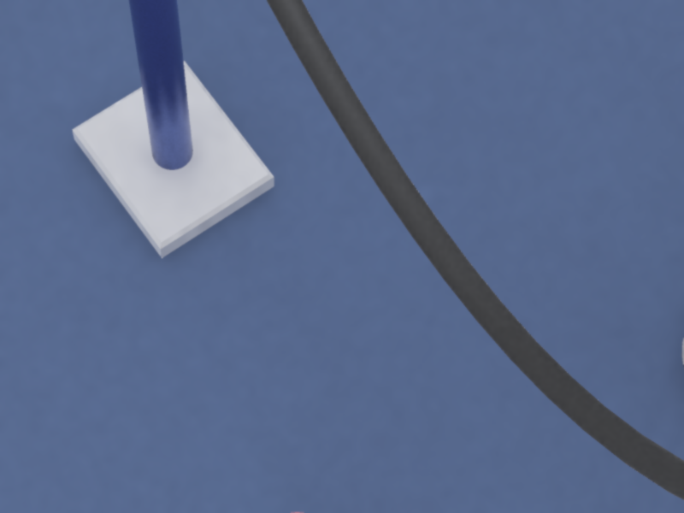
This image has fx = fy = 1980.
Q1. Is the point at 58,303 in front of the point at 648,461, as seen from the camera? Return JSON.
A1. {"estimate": false}

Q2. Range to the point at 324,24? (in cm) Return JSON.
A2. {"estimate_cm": 101.0}

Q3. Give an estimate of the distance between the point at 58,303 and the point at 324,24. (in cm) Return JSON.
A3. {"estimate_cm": 19.9}

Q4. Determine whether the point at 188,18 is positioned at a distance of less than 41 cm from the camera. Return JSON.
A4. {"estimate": false}

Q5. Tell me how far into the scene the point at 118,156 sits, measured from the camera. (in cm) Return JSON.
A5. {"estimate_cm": 96.2}

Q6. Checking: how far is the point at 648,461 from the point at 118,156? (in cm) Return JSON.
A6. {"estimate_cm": 42.3}

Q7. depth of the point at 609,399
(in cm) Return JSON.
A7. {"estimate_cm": 93.7}

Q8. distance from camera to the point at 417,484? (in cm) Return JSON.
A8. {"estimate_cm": 91.9}

